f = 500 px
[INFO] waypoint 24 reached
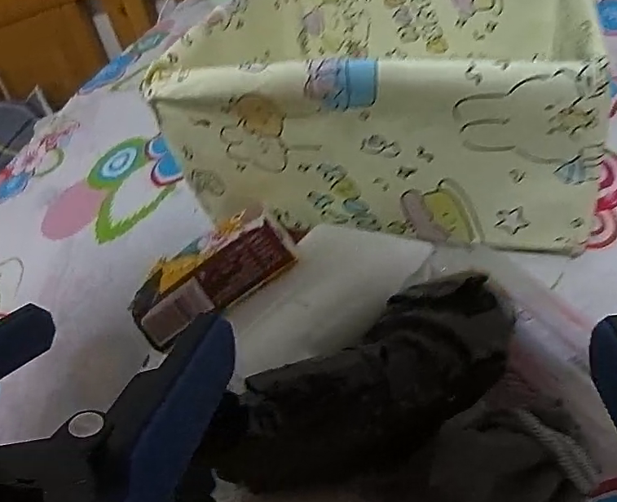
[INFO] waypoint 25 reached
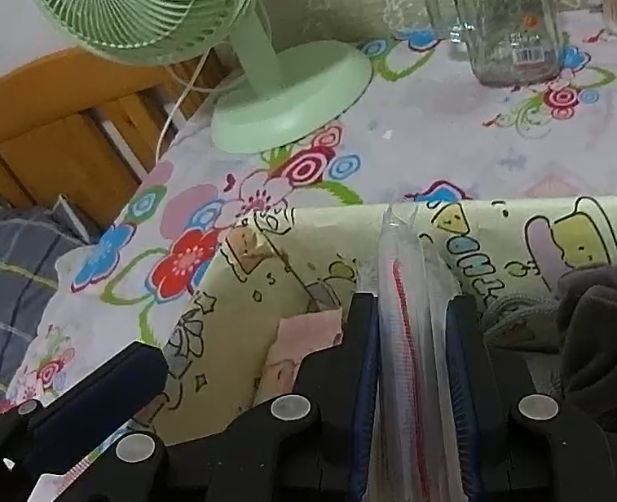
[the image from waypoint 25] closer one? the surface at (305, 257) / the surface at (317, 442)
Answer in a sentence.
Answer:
Of the surface at (305, 257) and the surface at (317, 442), the lower depth value goes to the surface at (317, 442).
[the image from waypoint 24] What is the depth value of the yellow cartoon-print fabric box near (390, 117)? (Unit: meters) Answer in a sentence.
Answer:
The camera is separated from the yellow cartoon-print fabric box near (390, 117) by 0.179 m.
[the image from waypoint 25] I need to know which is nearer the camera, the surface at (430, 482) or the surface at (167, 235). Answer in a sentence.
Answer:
Of the surface at (430, 482) and the surface at (167, 235), the camera is closer to the surface at (430, 482).
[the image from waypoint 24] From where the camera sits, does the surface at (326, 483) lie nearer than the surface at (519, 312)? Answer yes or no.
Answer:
Yes.
